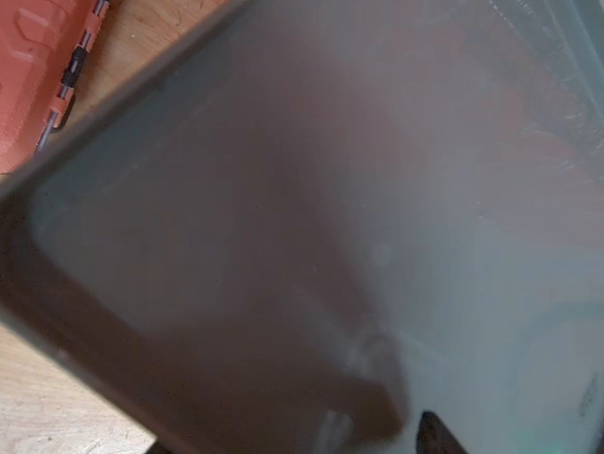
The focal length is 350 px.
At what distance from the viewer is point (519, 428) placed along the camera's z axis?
12.4cm

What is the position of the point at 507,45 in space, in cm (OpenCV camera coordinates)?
(7.1, -5.8, 12.2)

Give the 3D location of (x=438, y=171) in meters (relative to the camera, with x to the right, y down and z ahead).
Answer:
(0.042, -0.016, 0.109)

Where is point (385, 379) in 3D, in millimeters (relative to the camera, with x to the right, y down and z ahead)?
(24, 40, 99)

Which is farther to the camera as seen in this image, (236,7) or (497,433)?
(497,433)

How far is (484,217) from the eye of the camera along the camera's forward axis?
0.117m

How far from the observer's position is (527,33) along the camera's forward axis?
127 millimetres

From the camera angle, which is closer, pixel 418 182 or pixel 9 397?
pixel 418 182

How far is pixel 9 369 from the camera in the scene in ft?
0.734

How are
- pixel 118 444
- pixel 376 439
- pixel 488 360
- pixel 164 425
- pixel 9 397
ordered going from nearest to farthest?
pixel 164 425 < pixel 376 439 < pixel 488 360 < pixel 9 397 < pixel 118 444

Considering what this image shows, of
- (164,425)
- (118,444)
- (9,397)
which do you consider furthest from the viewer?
(118,444)

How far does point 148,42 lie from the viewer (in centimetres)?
26.6

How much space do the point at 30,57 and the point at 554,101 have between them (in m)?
0.247

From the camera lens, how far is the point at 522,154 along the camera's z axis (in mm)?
126

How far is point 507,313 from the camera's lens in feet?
0.399

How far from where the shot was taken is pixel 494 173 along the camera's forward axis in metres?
0.120

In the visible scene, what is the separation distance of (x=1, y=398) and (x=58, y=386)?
0.100ft

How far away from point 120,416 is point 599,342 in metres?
0.286

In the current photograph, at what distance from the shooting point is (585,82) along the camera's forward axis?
142mm

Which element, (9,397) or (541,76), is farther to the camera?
(9,397)

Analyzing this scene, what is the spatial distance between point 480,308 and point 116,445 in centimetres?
26.0

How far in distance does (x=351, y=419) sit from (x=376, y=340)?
0.021 m

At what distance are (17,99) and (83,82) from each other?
0.070m
